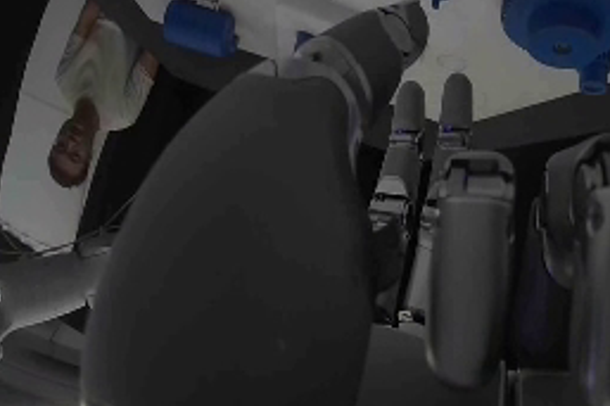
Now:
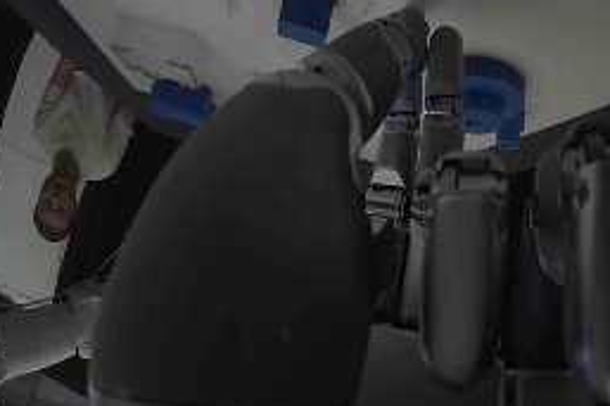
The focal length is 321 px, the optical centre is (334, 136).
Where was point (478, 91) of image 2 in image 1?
[575, 4]
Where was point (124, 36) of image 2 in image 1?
out of view
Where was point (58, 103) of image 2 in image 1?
[80, 51]
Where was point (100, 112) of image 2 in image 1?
[122, 60]
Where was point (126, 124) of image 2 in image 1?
[147, 73]
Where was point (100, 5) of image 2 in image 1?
out of view
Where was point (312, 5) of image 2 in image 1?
out of view
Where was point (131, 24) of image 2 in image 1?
out of view
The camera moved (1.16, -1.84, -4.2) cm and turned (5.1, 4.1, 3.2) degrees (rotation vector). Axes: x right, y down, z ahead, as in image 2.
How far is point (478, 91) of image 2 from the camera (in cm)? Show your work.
Match in image 1: (575, 4)
Lens distortion: too large to triangulate
Depth by eye: about 14.9 cm
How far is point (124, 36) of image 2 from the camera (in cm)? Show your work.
Match in image 1: out of view, so can't triangulate
Depth by eye: about 18.8 cm
